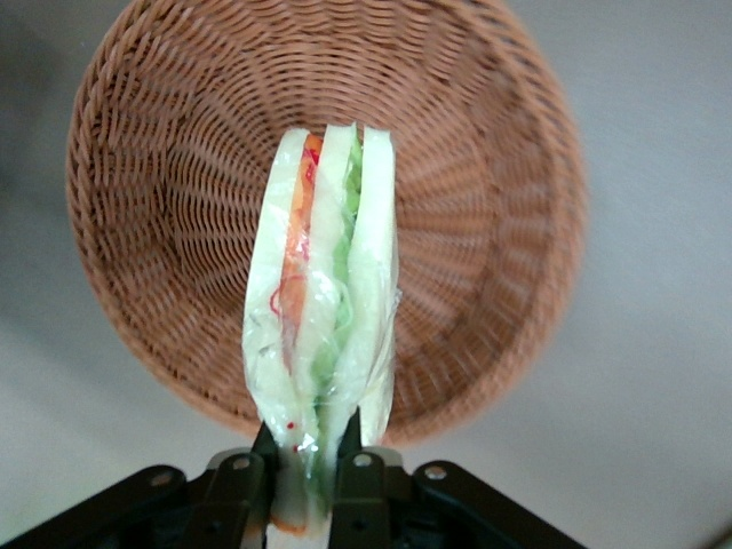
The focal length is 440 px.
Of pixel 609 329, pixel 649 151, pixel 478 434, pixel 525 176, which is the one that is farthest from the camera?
pixel 478 434

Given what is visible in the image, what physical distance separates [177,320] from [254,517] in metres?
0.233

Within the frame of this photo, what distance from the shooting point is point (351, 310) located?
0.135 metres

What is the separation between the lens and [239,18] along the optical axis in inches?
9.42

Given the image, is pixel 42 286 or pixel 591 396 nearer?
pixel 591 396

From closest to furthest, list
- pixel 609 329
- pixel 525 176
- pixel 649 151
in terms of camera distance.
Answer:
pixel 525 176, pixel 649 151, pixel 609 329

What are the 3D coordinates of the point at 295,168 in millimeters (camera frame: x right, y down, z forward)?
(-24, -37, 147)

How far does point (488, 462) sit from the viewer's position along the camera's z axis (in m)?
0.347

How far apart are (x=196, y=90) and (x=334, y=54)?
8.9cm

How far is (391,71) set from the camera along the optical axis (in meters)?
0.254

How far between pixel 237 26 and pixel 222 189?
94 mm

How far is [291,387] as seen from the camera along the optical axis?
130 mm

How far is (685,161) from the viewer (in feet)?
0.867

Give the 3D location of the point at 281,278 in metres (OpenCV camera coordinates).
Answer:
(-0.027, -0.001, 0.135)

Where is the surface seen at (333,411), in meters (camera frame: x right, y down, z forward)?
(-0.011, 0.039, 0.131)

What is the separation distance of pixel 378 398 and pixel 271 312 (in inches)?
1.80

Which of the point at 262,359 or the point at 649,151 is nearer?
the point at 262,359

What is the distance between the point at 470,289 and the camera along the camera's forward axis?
289 mm

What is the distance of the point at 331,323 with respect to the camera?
0.133 meters

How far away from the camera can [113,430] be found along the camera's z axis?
15.15 inches

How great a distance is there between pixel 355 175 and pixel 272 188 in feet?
0.091

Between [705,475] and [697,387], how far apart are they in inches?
2.98

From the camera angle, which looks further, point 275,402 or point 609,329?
point 609,329
